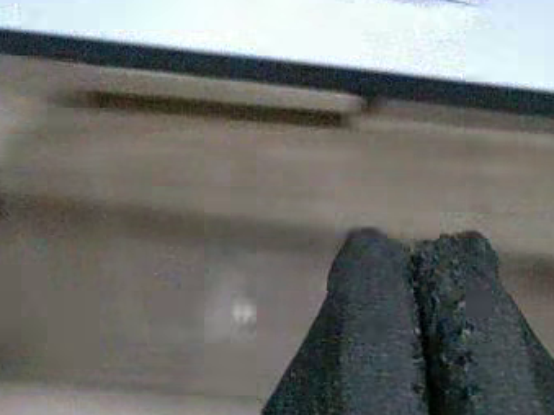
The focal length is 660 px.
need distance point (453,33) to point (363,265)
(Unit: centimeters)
about 38.9 centimeters

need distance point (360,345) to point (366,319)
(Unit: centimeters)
about 0.5 centimeters

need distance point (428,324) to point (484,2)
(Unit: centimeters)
about 47.0 centimeters

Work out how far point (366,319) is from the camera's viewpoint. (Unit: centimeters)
about 7.3 centimeters

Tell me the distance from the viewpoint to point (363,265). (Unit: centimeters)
about 8.7 centimeters

